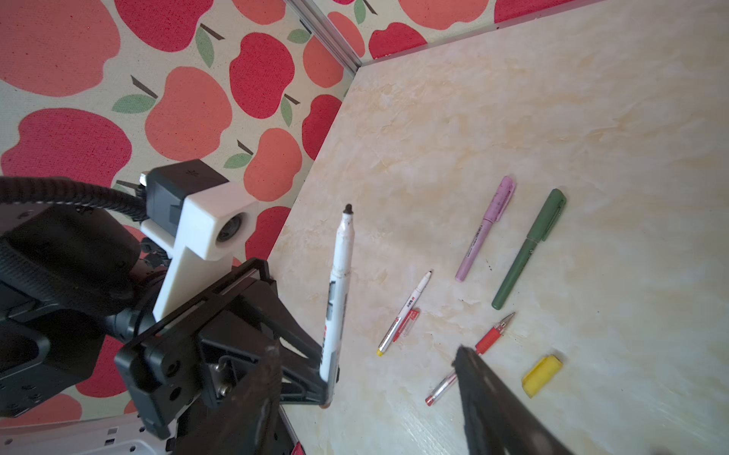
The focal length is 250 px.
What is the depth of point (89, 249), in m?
0.16
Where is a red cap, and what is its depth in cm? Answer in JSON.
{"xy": [409, 320], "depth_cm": 34.6}
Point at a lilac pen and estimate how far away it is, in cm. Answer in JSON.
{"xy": [485, 228], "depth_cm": 31.5}
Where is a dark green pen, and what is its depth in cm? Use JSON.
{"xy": [529, 248], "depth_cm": 27.6}
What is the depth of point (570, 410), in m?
0.22
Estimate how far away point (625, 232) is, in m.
0.24
